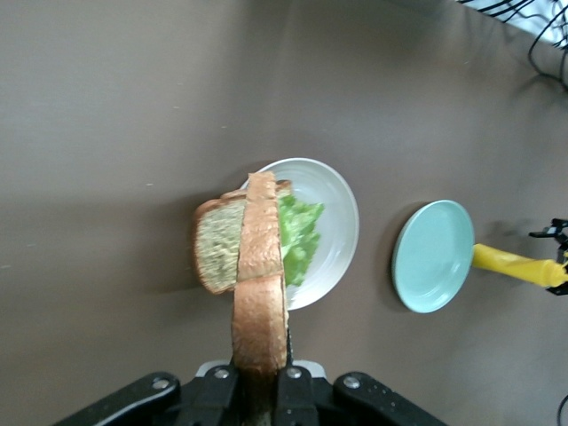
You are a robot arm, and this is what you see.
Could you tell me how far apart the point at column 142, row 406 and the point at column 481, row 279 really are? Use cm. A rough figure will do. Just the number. 76
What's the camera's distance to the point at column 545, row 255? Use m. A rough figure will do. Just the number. 0.84
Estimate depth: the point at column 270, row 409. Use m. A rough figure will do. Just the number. 0.12
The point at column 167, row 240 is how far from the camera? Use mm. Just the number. 387
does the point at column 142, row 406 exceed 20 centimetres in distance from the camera no
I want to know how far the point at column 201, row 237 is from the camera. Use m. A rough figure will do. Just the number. 0.35
